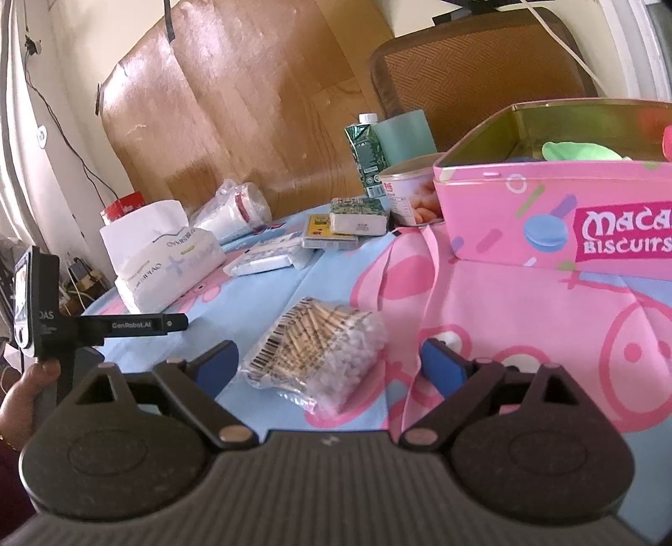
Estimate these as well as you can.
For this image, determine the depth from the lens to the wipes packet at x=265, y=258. About 13.2 inches from the camera.
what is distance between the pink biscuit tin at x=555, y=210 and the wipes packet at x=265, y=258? roughly 10.9 inches
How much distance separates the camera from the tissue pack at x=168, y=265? I'd say 15.1 inches.
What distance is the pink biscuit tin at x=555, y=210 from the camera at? It's roughly 5.6 inches from the lens.
